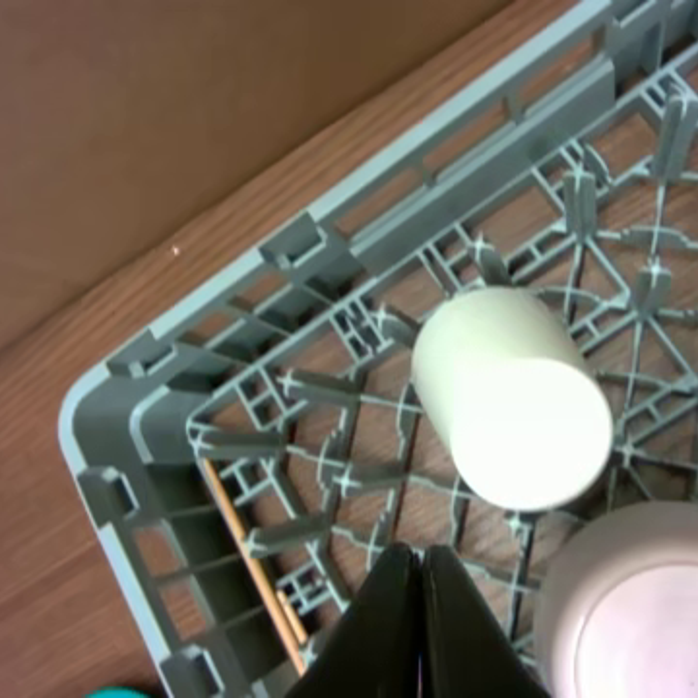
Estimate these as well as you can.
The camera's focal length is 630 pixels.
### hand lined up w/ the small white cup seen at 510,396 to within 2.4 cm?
no

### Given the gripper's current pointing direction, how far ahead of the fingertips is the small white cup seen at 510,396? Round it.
11 cm

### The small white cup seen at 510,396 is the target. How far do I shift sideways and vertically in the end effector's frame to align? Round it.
3 cm to the right, 3 cm down

